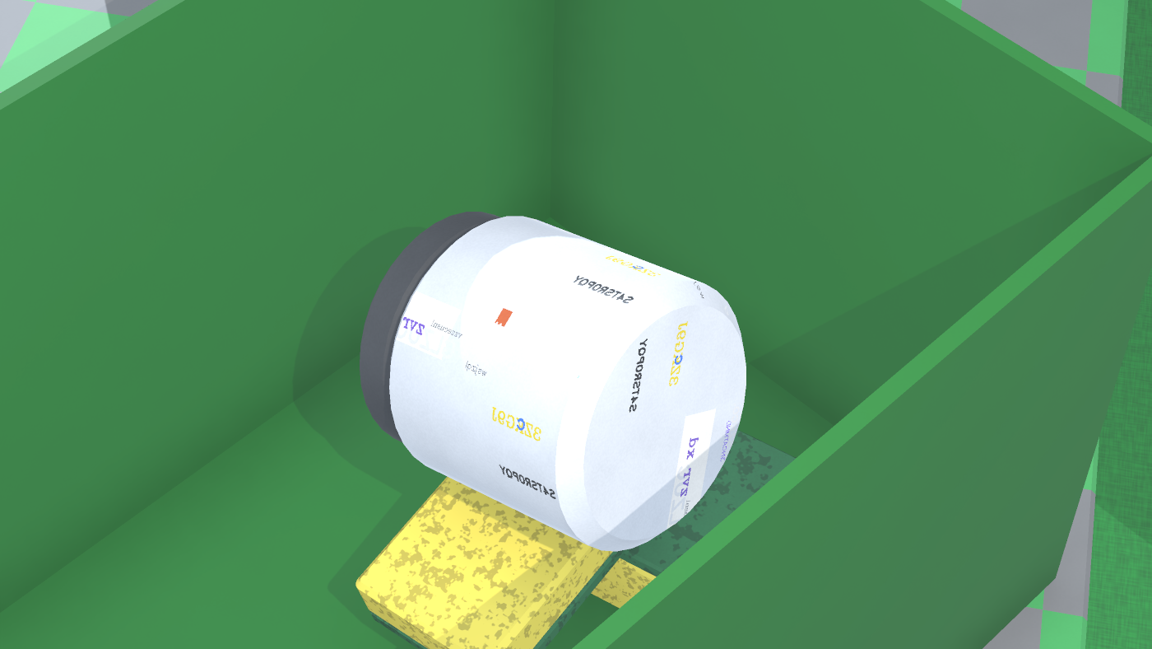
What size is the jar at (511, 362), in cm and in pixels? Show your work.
True size ≈ 12.5 cm
Opposite edges: (370, 308), (731, 447)
Apparent size = √((731 - 370)² + (447 - 308)²) = 387 px
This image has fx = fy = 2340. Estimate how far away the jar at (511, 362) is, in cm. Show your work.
Distance = focal length · true size / apparent size = 2340 · 12.5 / 387 = 75.6 cm
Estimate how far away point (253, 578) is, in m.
0.842
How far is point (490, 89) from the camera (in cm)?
87.5
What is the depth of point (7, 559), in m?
0.816
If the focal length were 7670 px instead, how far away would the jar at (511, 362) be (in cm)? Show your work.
Distance = focal length · true size / apparent size = 7670 · 12.5 / 387 = 247.7 cm
